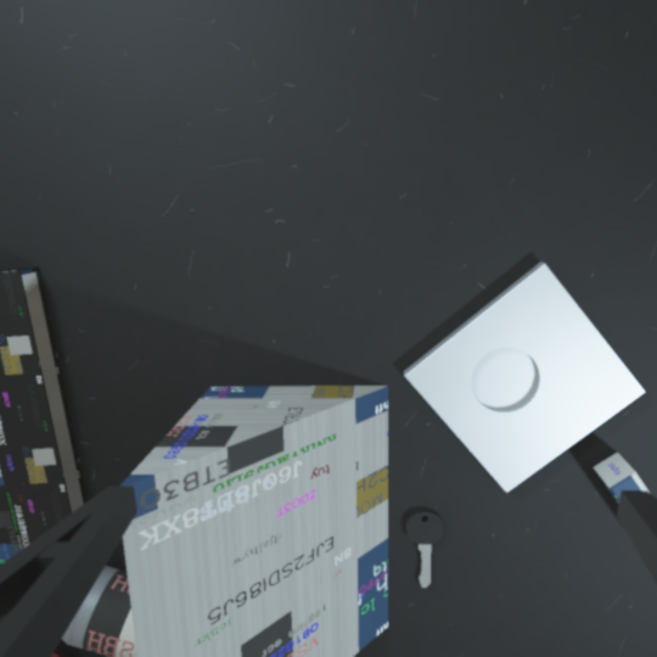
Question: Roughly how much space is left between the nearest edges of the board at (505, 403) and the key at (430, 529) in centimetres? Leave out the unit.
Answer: 4

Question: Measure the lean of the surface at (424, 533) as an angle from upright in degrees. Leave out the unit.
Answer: 90

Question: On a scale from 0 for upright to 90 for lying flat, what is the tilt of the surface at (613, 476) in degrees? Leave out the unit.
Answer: 1

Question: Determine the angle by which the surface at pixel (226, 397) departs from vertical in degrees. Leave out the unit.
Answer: 0

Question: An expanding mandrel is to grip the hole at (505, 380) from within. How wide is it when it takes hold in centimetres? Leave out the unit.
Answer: 4

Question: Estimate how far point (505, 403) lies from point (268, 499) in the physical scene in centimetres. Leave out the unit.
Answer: 14

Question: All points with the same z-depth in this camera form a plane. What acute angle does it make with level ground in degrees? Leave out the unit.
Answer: 14

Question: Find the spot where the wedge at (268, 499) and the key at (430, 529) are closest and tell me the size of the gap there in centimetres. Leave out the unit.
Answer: 1

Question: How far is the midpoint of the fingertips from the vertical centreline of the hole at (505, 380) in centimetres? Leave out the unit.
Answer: 8

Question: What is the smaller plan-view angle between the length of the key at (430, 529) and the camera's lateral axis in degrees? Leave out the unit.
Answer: 88

